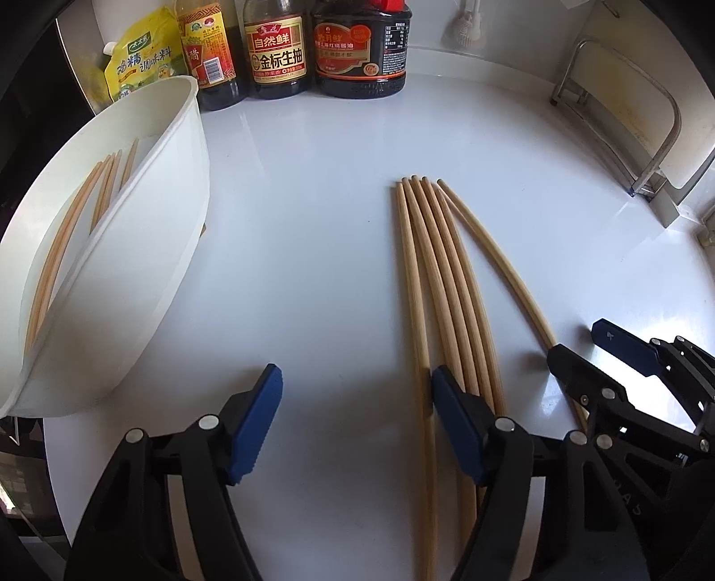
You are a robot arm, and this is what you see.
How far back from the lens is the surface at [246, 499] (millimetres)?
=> Approximately 97 mm.
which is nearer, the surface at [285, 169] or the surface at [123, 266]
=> That would be the surface at [123, 266].
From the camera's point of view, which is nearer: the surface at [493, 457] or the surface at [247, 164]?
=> the surface at [493, 457]
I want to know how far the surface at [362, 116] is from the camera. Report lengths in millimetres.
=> Estimated at 212 mm.
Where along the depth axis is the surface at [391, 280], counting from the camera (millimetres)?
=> It's roughly 144 mm from the lens.
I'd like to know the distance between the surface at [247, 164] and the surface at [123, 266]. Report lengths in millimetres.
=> Looks like 141 mm.
